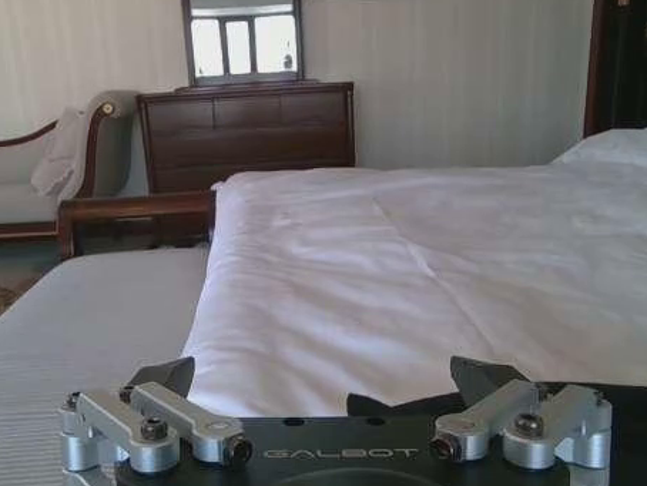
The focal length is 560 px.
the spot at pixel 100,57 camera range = 3.3 m.
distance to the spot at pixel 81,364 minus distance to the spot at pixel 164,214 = -0.7 m.
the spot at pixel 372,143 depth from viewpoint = 3.6 m.
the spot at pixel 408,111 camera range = 3.6 m.
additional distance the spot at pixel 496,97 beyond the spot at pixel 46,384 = 2.8 m.
